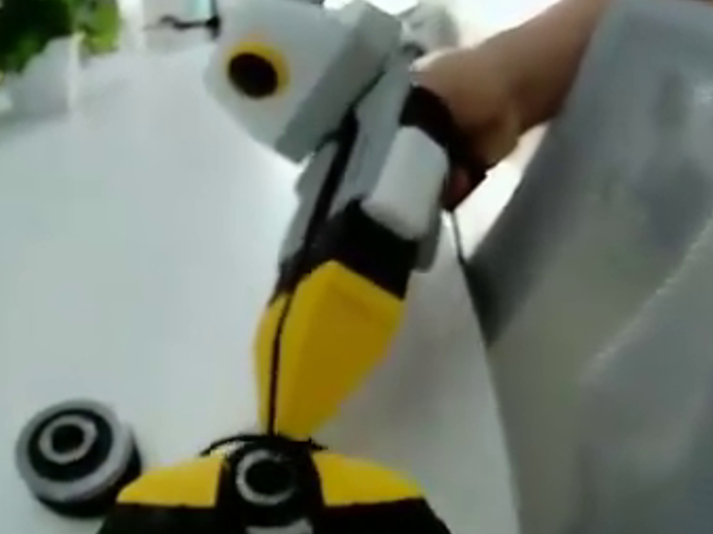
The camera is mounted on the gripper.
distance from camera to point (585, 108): 0.207 m
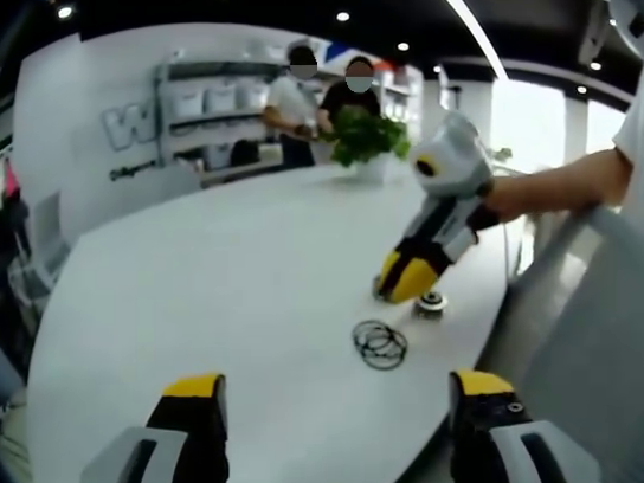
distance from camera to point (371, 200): 0.744 m
